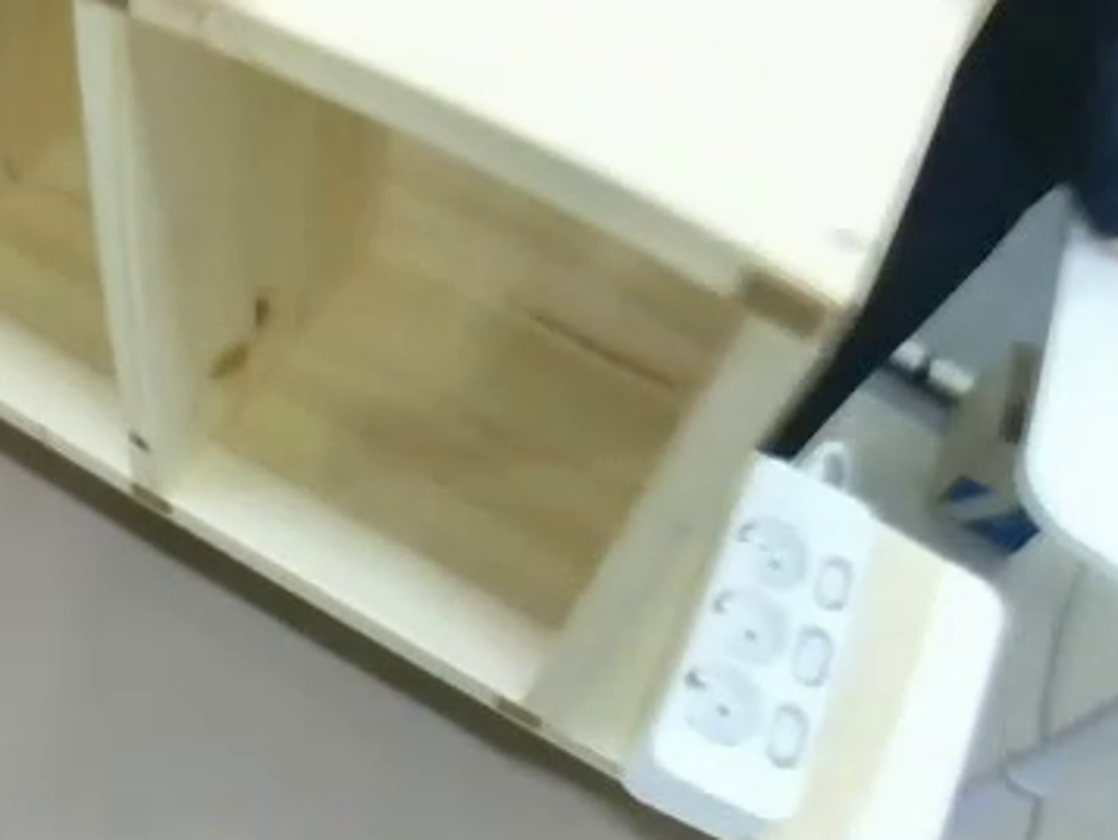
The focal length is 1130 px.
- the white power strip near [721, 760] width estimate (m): 0.070
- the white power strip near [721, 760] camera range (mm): 456
